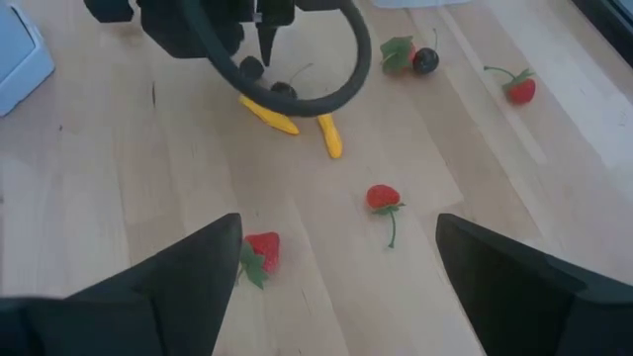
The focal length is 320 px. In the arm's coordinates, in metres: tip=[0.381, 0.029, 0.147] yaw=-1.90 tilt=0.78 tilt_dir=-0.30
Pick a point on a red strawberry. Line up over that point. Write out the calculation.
Red strawberry: pixel (264, 241)
Going straight down, the gripper lands at: (334, 281)
Error right in the image ≈ -0.053 m
Error up in the image ≈ 0.026 m
Image right, in the arm's axes = (cos(yaw), sin(yaw)) = (cos(-1.90), sin(-1.90)) = (-0.323, -0.946)
Image up, in the arm's axes = (-sin(yaw), cos(yaw)) = (0.946, -0.323)
Move = error right × image right + error up × image up = -0.053 × (-0.323, -0.946) + 0.026 × (0.946, -0.323) = (0.042, 0.042) m
Goal = tip + move = (0.381, 0.029) + (0.042, 0.042) = (0.423, 0.071) m
Length of the move = √(0.042² + 0.042²) = 0.059 m
Lined up before moving (within 0.02 m)? 0.059 ≥ 0.02, so no
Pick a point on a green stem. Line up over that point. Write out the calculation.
Green stem: pixel (487, 68)
Going straight down, the gripper lands at: (334, 281)
Error right in the image ≈ 0.162 m
Error up in the image ≈ 0.212 m
Image right, in the arm's axes = (cos(yaw), sin(yaw)) = (cos(-1.90), sin(-1.90)) = (-0.323, -0.946)
Image up, in the arm's axes = (-sin(yaw), cos(yaw)) = (0.946, -0.323)
Move = error right × image right + error up × image up = 0.162 × (-0.323, -0.946) + 0.212 × (0.946, -0.323) = (0.148, -0.222) m
Goal = tip + move = (0.381, 0.029) + (0.148, -0.222) = (0.529, -0.193) m
Length of the move = √(0.148² + (-0.222)²) = 0.267 m
Lined up before moving (within 0.02 m)? 0.267 ≥ 0.02, so no
